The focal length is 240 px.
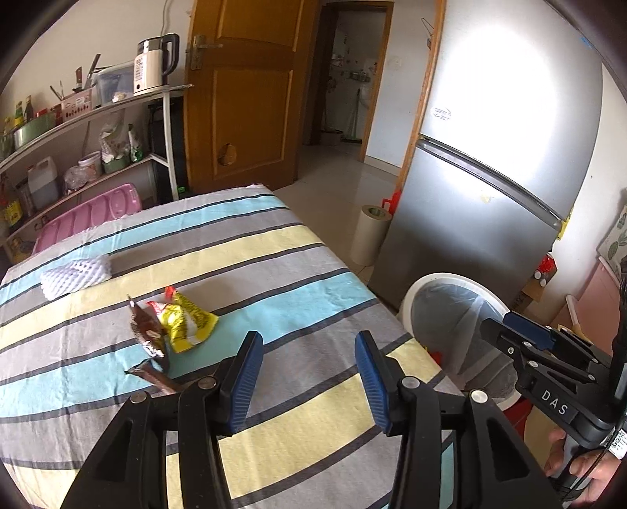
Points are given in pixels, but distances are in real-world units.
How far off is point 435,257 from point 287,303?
0.604 metres

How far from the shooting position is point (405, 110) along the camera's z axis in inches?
69.81

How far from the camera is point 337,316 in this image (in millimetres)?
223

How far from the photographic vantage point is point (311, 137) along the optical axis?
2.592 m

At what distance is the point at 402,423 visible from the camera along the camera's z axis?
0.062 m

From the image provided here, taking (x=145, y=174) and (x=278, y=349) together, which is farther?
(x=145, y=174)

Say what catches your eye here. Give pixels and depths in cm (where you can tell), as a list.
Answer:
- wooden door [251, 90]: 94.4 cm
- white foam net [77, 274]
- pink board [94, 213]
- yellow wrapper [188, 321]: 17.7 cm
- cluttered shelf [87, 116]
- brown wrapper [147, 333]: 16.2 cm

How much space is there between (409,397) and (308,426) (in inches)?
4.30

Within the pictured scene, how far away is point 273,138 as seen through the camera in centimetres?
126.4

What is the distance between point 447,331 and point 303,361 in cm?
35.0

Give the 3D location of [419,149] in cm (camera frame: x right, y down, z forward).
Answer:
(29.8, -34.1, 54.9)

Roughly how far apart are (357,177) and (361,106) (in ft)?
6.485

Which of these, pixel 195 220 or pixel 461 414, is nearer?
pixel 461 414

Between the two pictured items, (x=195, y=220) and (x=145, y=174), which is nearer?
(x=195, y=220)

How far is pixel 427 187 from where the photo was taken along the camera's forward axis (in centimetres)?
58.7

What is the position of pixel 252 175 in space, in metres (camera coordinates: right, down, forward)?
(-0.345, -0.580, 1.304)

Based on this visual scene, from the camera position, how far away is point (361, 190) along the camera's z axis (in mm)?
1758

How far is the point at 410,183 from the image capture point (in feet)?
2.031
